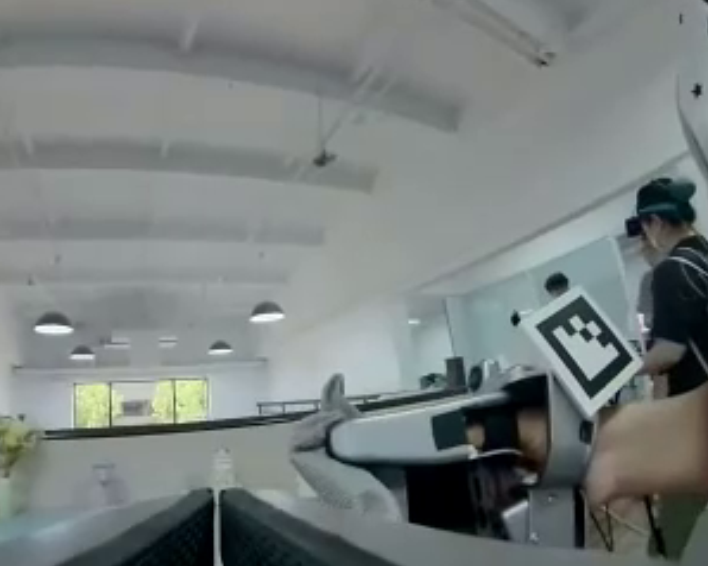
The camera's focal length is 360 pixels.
Prompt: what is distance of the surface at (172, 300) to the camera
Use meters.
Response: 5.74

Prompt: how far away is the surface at (210, 227) from the camera in this shot
Use meters.
Response: 4.97

Prompt: I want to know how far the surface at (181, 134) is from the camera. Use meters.
Response: 3.30

